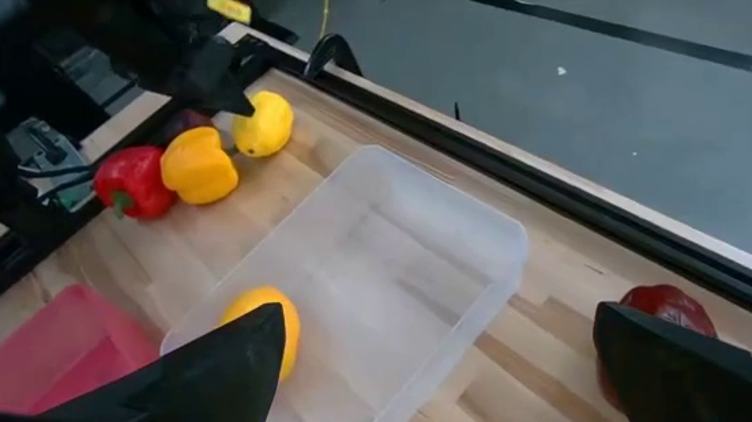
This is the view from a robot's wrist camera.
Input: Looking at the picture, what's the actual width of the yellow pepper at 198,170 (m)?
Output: 0.07
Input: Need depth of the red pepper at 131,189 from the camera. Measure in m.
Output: 0.49
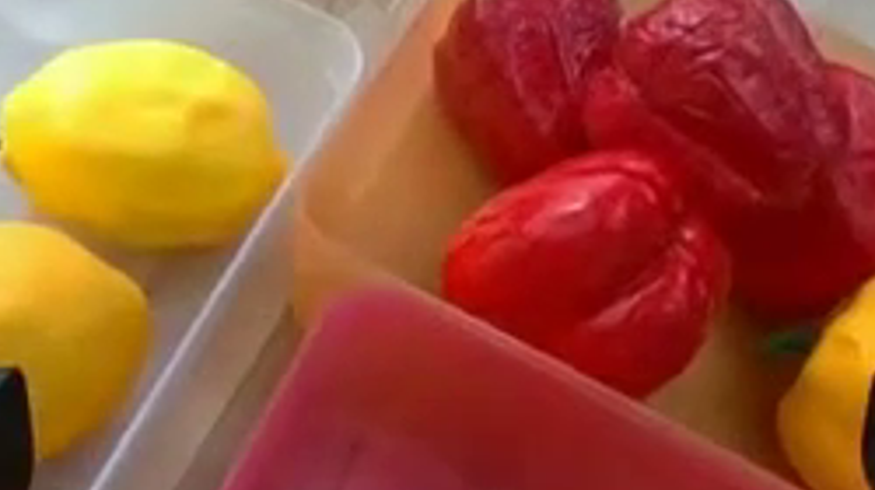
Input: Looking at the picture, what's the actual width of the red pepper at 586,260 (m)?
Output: 0.07
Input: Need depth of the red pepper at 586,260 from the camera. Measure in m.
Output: 0.32
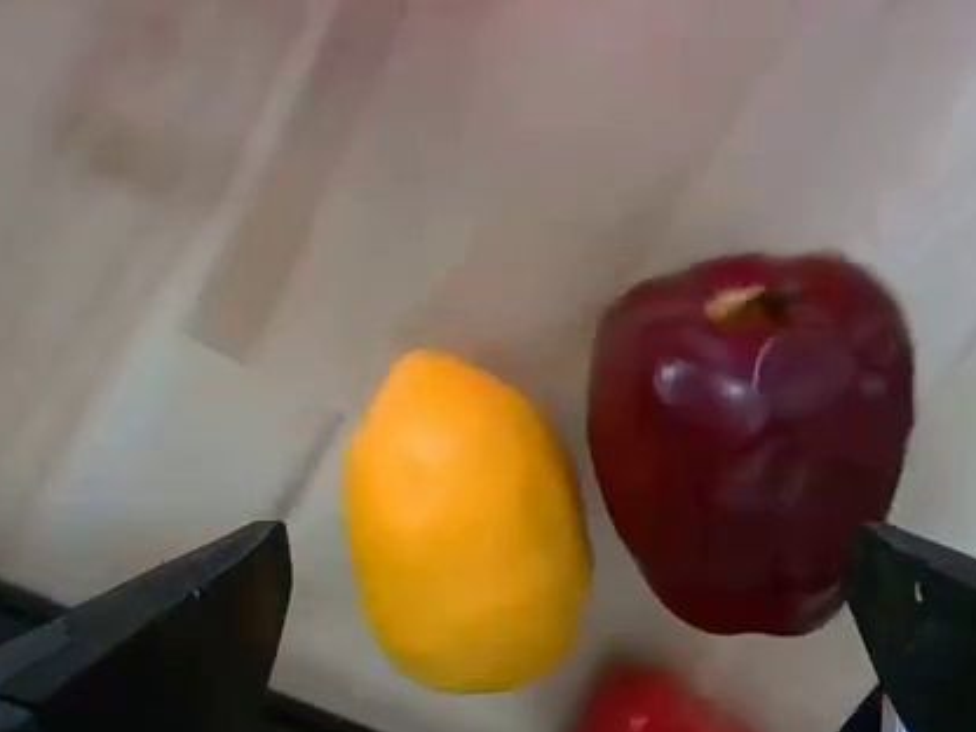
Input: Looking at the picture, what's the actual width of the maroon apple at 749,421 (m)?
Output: 0.06
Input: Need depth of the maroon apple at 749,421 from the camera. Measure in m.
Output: 0.14
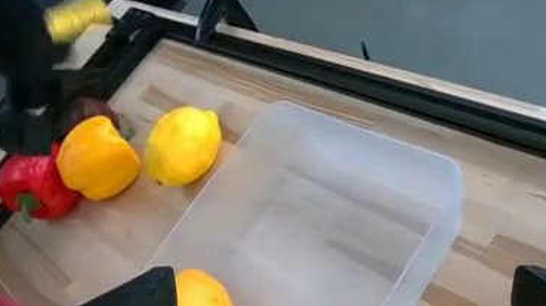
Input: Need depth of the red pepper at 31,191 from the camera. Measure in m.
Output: 0.51
